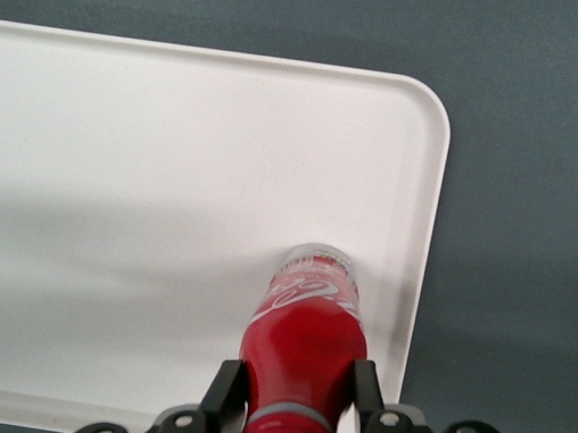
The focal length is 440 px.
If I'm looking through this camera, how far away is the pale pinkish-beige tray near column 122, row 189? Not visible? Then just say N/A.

0.285 meters

